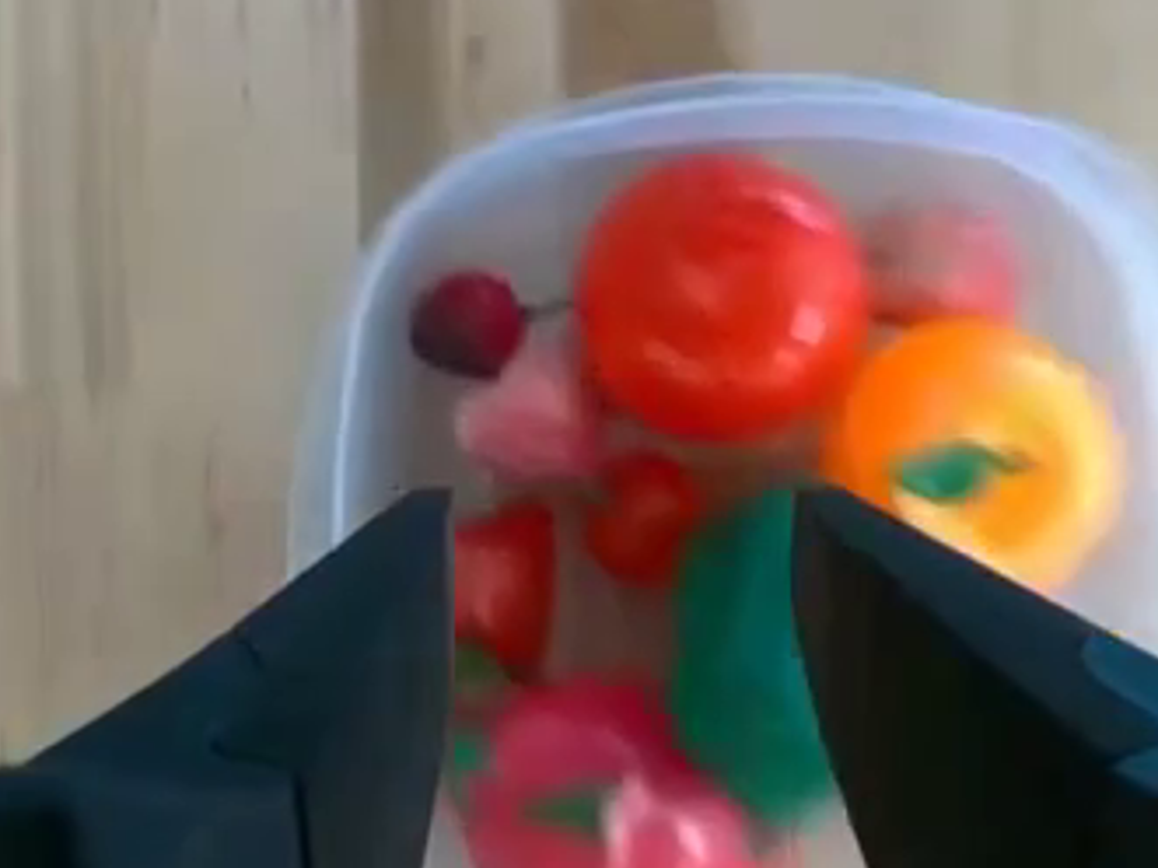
<question>Which is narrower when measured in real life, the red cherry at pixel (467, 320) or the red tomato at pixel (725, 281)?</question>
<answer>The red cherry</answer>
<question>To reach the red cherry at pixel (467, 320), which way would the red tomato at pixel (725, 281) need to slide across the image, right or left?</question>
<answer>Left</answer>
